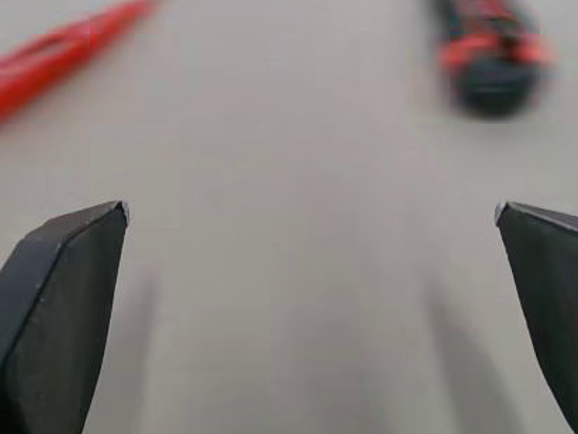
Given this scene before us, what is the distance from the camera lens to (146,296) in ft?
0.440

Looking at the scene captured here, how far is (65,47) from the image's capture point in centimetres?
19.9

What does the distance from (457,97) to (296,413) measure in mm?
131

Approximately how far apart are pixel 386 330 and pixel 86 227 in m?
0.078

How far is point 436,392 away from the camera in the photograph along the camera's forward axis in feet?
0.413

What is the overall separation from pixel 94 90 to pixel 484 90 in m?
0.135

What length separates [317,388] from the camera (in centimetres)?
12.3

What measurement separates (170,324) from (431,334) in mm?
61

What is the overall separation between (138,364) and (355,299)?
0.053m

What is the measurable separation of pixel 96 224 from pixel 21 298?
0.078ft

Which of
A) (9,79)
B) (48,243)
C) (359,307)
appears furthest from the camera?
(9,79)

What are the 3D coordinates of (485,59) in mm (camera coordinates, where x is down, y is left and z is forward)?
(-55, -69, 195)

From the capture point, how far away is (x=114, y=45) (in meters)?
0.210

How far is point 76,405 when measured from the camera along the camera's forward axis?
0.248 feet

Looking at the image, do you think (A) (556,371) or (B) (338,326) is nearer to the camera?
(A) (556,371)

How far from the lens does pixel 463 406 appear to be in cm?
12.4

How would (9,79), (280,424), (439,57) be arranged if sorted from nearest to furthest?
(280,424) → (9,79) → (439,57)

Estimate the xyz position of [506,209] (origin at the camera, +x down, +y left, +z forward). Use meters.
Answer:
(-0.001, -0.040, 0.103)

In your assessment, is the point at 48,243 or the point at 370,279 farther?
the point at 370,279

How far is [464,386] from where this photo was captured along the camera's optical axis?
12.7 cm

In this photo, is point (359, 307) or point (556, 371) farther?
point (359, 307)

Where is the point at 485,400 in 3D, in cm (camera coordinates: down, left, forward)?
(4.0, -4.3, 12.6)

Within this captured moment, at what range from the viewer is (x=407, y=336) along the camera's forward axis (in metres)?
0.133
